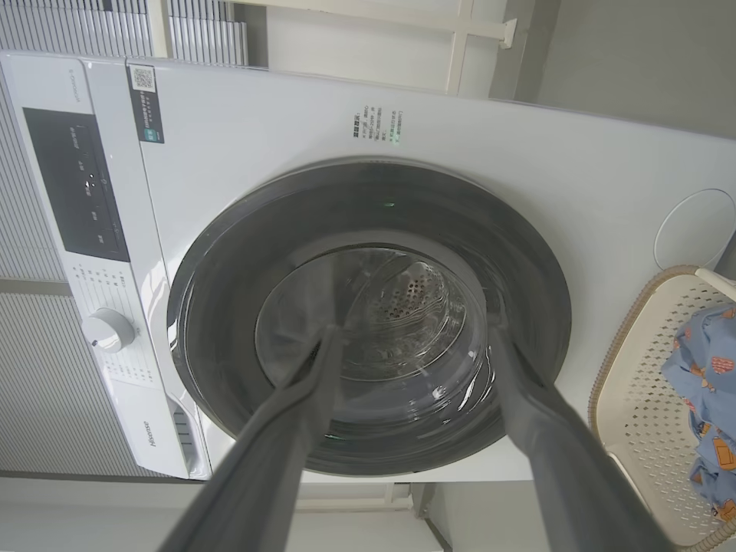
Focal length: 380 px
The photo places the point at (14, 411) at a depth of 64.0 inches.
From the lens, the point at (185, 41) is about 39.4 inches away.
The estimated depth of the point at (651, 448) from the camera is 18.1 inches.
